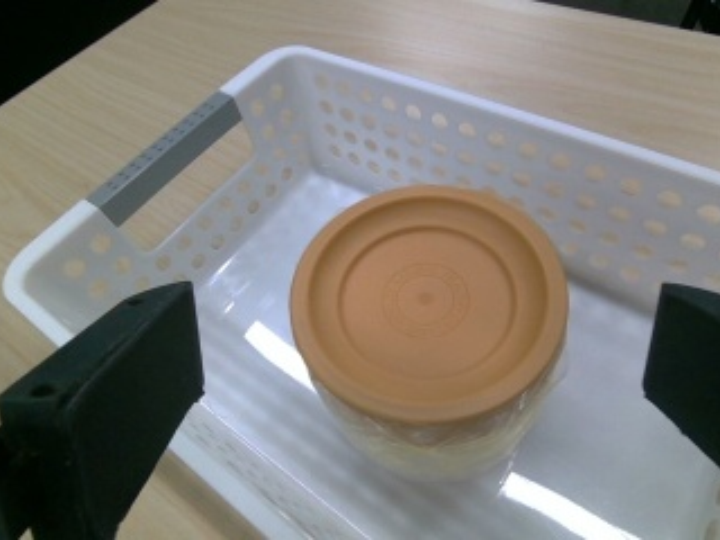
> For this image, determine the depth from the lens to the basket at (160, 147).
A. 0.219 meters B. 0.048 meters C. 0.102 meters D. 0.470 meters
A
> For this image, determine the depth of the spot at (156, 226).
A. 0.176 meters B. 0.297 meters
B
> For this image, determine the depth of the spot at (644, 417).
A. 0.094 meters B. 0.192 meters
B
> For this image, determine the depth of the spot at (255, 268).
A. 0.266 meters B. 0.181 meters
A
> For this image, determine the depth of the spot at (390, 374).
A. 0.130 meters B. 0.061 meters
A
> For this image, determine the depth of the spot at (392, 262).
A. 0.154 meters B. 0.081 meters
A
